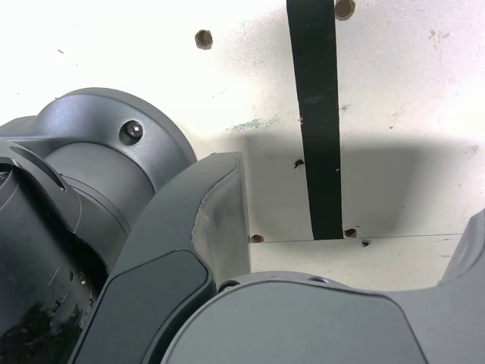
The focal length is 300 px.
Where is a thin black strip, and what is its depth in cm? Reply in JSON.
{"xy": [311, 17], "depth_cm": 13.1}
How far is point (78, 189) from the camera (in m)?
0.133
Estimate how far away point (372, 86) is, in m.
0.144
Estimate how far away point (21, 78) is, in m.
0.166
